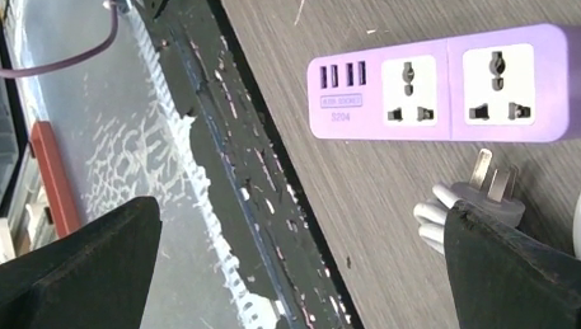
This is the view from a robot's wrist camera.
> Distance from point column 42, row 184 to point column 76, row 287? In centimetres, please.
approximately 80.1 centimeters
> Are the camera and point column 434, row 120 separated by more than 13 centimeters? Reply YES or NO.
YES
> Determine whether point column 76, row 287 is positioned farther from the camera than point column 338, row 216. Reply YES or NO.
NO
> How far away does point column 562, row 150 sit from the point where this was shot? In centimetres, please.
approximately 24.4 centimeters
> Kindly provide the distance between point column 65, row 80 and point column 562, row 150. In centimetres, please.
approximately 70.4 centimeters
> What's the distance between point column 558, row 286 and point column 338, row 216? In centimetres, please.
approximately 28.3 centimeters
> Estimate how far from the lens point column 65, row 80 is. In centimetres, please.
approximately 78.2 centimeters
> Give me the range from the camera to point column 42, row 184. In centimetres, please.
approximately 83.1 centimeters
